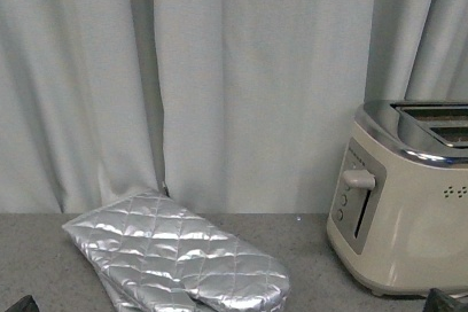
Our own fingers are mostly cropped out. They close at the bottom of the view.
<question>Lateral offset direction of the toaster relative to the TCP: left or right? Answer in a sentence.</question>
<answer>To line up with the toaster, the gripper must shift right.</answer>
<question>What's the remaining forward stroke to the toaster? Answer in a sentence.</question>
<answer>For the fingertips to be even with the toaster, the arm must advance 0.315 m.</answer>
